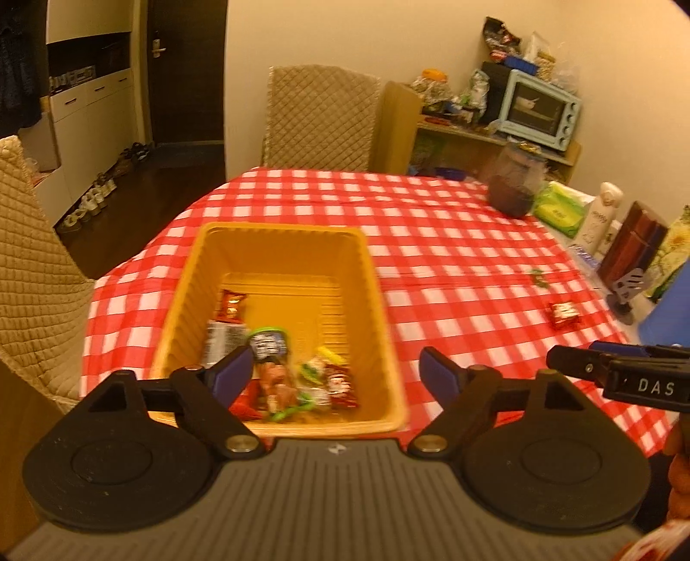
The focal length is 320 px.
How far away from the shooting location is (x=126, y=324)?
342 mm

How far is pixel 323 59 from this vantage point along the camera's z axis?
47.09 inches

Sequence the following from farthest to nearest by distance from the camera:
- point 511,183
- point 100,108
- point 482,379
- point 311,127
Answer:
point 100,108 → point 311,127 → point 511,183 → point 482,379

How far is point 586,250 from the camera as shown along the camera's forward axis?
0.594 metres

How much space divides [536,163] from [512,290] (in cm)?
34.9

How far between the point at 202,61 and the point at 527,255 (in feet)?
9.959

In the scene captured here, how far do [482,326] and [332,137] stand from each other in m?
1.041

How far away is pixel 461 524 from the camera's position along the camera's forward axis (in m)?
0.037

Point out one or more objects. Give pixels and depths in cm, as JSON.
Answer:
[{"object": "yellow bin", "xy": [280, 241], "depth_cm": 41.7}]

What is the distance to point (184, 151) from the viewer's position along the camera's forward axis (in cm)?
267.6

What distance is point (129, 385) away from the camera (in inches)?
3.01

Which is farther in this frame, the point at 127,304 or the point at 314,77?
the point at 314,77

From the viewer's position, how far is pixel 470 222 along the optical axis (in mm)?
629

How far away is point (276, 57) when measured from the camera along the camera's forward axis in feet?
3.825

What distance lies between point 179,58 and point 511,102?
2805 mm

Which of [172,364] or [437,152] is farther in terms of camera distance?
[437,152]

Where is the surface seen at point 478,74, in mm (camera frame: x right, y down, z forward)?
(654, -905, 1167)

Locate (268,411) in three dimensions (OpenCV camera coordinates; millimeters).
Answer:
(-62, 128, 272)
